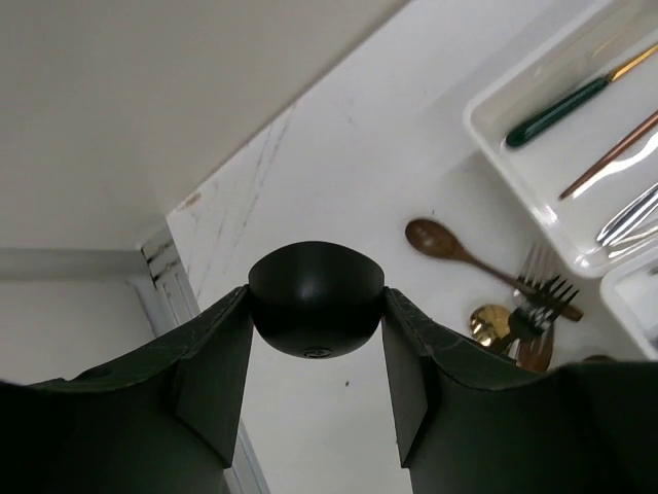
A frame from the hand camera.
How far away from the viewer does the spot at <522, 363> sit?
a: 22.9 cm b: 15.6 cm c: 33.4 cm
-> c
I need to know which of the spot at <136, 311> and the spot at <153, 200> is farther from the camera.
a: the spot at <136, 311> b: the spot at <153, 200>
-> a
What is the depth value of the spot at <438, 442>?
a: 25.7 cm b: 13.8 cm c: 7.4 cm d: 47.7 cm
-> c
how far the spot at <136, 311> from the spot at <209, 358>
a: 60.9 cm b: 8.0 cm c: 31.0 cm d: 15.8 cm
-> a
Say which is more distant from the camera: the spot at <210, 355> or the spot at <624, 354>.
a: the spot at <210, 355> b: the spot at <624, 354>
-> b
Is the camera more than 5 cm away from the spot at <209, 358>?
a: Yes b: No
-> a
